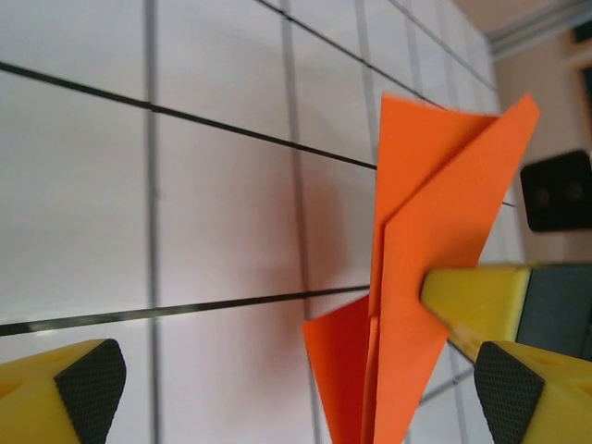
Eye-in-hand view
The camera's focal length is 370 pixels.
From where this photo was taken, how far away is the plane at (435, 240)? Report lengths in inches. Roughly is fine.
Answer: 6 in, roughly.
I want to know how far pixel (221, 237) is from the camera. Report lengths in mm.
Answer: 198 mm.
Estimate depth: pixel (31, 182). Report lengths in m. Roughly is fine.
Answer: 0.14 m from the camera.
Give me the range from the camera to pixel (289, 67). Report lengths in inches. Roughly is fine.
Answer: Roughly 10 in.
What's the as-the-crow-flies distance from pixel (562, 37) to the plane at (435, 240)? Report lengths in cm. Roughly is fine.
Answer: Best guess: 70 cm.
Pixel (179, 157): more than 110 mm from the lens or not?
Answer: Yep
